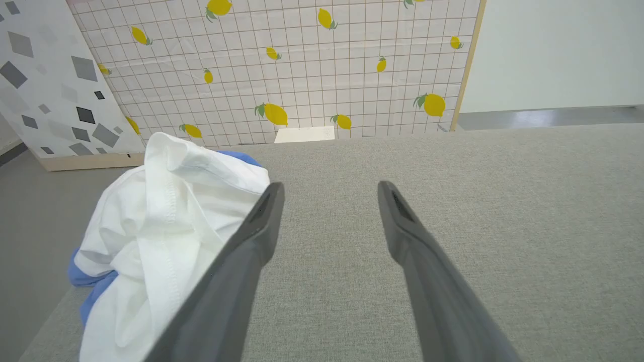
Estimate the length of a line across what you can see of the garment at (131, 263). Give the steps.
Physical size: about 15.8 cm
Edge pixels: (85, 328), (212, 151)
Size in the image = sqrt((212 - 85)^2 + (328 - 151)^2) = 218 px
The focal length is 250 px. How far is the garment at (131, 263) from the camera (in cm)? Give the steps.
Depth = focal length * physical size / size in the image = 250 * 15.8 / 218 = 18.1 cm
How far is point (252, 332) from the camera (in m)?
0.197
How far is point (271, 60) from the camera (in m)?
0.812
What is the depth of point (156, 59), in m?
0.803
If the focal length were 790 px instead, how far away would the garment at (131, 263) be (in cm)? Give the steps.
Depth = focal length * physical size / size in the image = 790 * 15.8 / 218 = 57.3 cm
